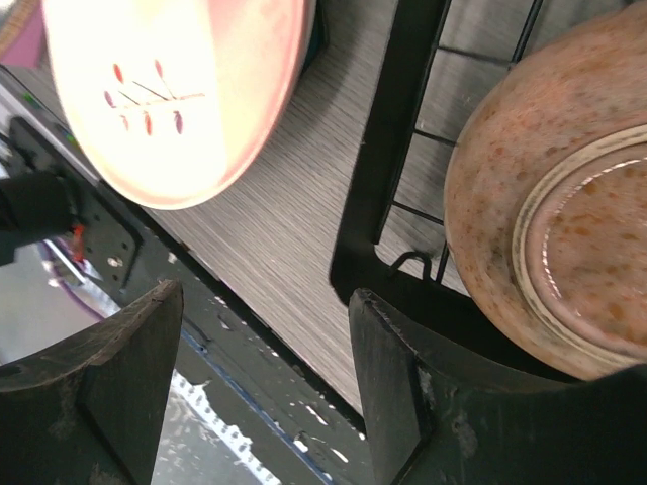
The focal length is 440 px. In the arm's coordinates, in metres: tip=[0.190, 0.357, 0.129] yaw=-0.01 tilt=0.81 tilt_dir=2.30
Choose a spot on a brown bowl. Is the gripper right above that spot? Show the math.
Brown bowl: at (571, 181)
Spot straight below the gripper: (375, 229)
Offset right in the image ≈ 0.081 m
Offset up in the image ≈ 0.043 m
Image right, in the arm's axes = (cos(yaw), sin(yaw)) = (cos(-0.01), sin(-0.01)) = (1.000, -0.010)
Image up, in the arm's axes = (-sin(yaw), cos(yaw)) = (0.010, 1.000)
Move = offset right · image right + offset up · image up = 0.081 · (1.000, -0.010) + 0.043 · (0.010, 1.000) = (0.081, 0.042) m
Target = tip + move = (0.190, 0.357) + (0.081, 0.042) = (0.271, 0.399) m
Distance to move = √(0.081² + 0.042²) = 0.091 m
Lined up (within 0.02 m)? 0.091 ≥ 0.02, so no
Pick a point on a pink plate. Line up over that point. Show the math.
Pink plate: at (176, 70)
Spot straight below the gripper: (375, 229)
Offset right in the image ≈ -0.107 m
Offset up in the image ≈ 0.078 m
Image right, in the arm's axes = (cos(yaw), sin(yaw)) = (cos(-0.01), sin(-0.01)) = (1.000, -0.010)
Image up, in the arm's axes = (-sin(yaw), cos(yaw)) = (0.010, 1.000)
Move = offset right · image right + offset up · image up = -0.107 · (1.000, -0.010) + 0.078 · (0.010, 1.000) = (-0.106, 0.079) m
Target = tip + move = (0.190, 0.357) + (-0.106, 0.079) = (0.084, 0.436) m
Distance to move = √((-0.106)² + 0.079²) = 0.132 m
Lined up before the move (within 0.02 m)? 0.132 ≥ 0.02, so no
